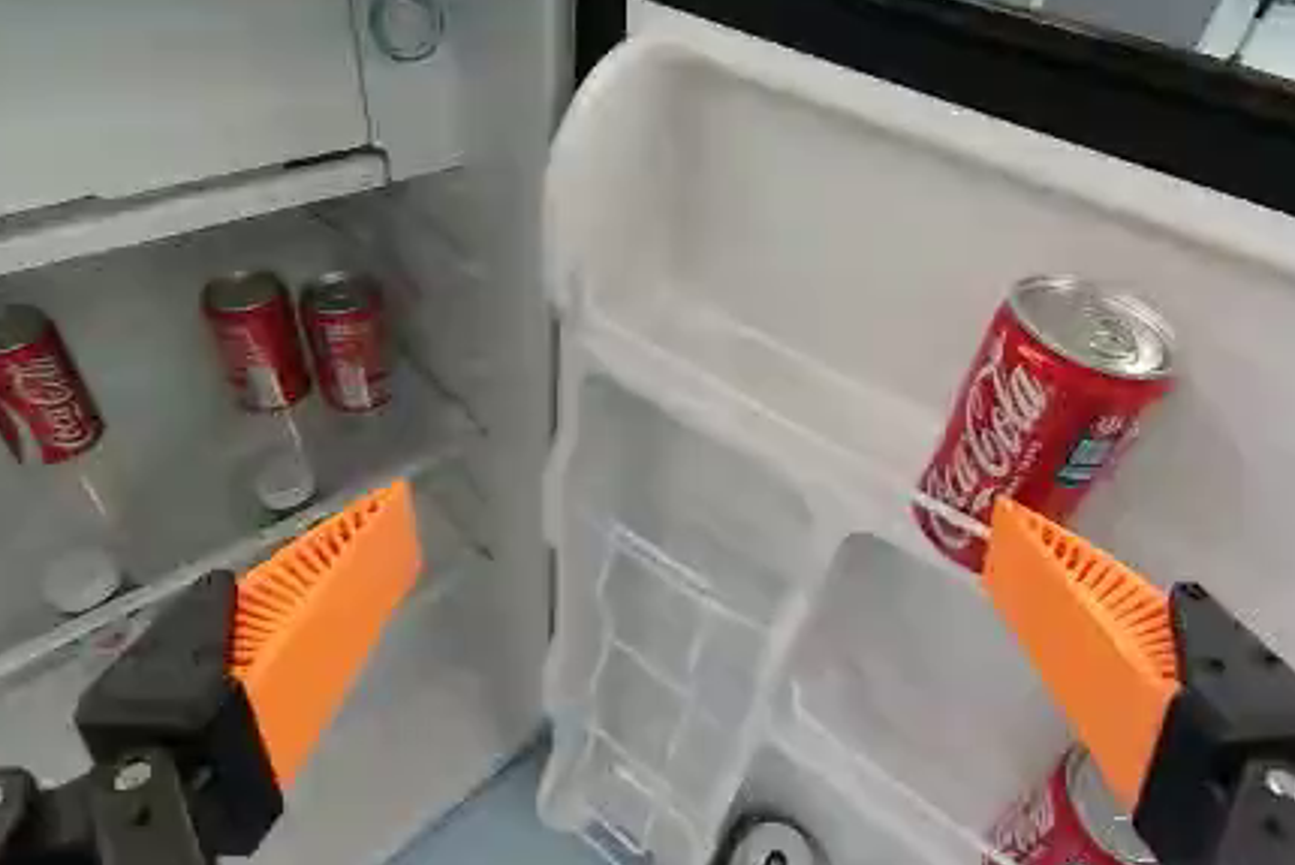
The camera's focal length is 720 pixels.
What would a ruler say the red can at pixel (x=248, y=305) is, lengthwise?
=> 11.1 cm
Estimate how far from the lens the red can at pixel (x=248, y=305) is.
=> 52.1 cm
